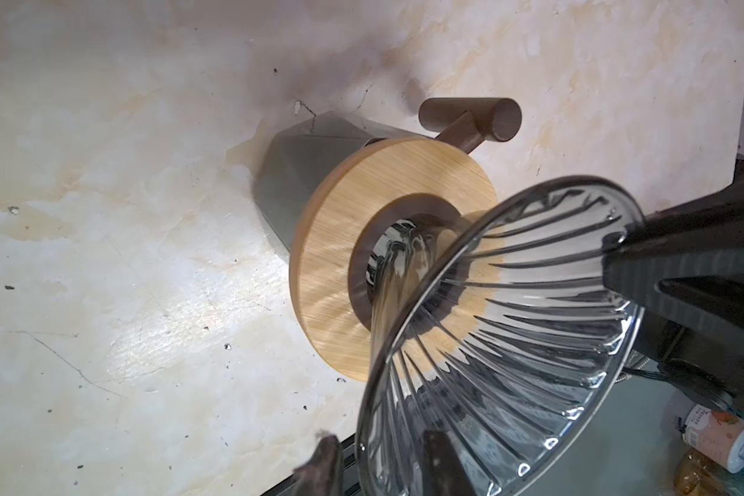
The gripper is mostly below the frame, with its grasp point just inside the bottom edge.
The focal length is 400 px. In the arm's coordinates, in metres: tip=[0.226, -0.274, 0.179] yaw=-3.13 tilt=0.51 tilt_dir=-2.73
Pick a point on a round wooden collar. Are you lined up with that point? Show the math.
Round wooden collar: pixel (419, 169)
Where the gripper would land: (363, 443)
Gap right in the image ≈ 0.052 m
Gap up in the image ≈ 0.055 m
Image right, in the arm's axes = (cos(yaw), sin(yaw)) = (cos(-3.13), sin(-3.13)) = (-1.000, -0.012)
Image up, in the arm's axes = (-sin(yaw), cos(yaw)) = (0.012, -1.000)
Move = gap right × image right + gap up × image up = 0.052 × (-1.000, -0.012) + 0.055 × (0.012, -1.000) = (-0.051, -0.056) m
Target = tip + move = (0.226, -0.274) + (-0.051, -0.056) = (0.175, -0.330) m
Length of the move = √((-0.051)² + (-0.056)²) = 0.076 m
Lined up (within 0.02 m)? 0.076 ≥ 0.02, so no
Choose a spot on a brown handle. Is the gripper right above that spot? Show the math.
Brown handle: pixel (470, 122)
Where the gripper would land: (363, 443)
Gap right in the image ≈ 0.099 m
Gap up in the image ≈ 0.072 m
Image right, in the arm's axes = (cos(yaw), sin(yaw)) = (cos(-3.13), sin(-3.13)) = (-1.000, -0.012)
Image up, in the arm's axes = (-sin(yaw), cos(yaw)) = (0.012, -1.000)
Move = gap right × image right + gap up × image up = 0.099 × (-1.000, -0.012) + 0.072 × (0.012, -1.000) = (-0.098, -0.073) m
Target = tip + move = (0.226, -0.274) + (-0.098, -0.073) = (0.128, -0.347) m
Length of the move = √((-0.098)² + (-0.073)²) = 0.122 m
Lined up (within 0.02 m)? 0.122 ≥ 0.02, so no
